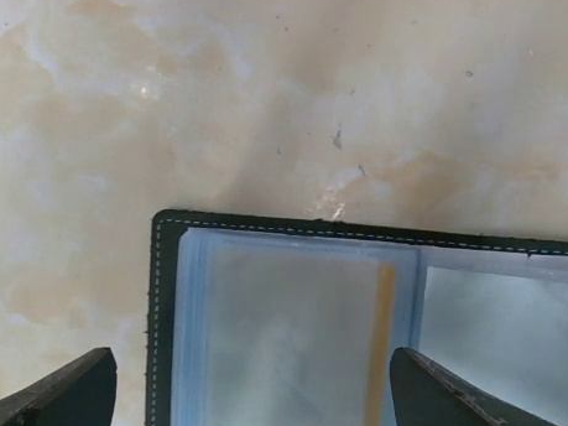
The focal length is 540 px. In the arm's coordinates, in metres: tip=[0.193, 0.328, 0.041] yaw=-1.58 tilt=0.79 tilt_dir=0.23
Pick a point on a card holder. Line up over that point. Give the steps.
Card holder: pixel (290, 300)
Where the gripper would land: (264, 346)
Offset right in the picture: about 0.008 m
Offset up in the picture: about 0.014 m
Picture right, in the arm's axes = (cos(yaw), sin(yaw)) = (cos(-1.58), sin(-1.58)) = (-0.009, -1.000)
Picture up, in the arm's axes = (-sin(yaw), cos(yaw)) = (1.000, -0.009)
Move = offset right * picture right + offset up * picture up = 0.008 * (-0.009, -1.000) + 0.014 * (1.000, -0.009) = (0.014, -0.008) m
New position = tip + move = (0.193, 0.328) + (0.014, -0.008) = (0.207, 0.320) m
Distance to move = sqrt(0.014^2 + (-0.008)^2) = 0.016 m
Lined up before moving (within 0.02 m)? 0.016 < 0.02, so yes
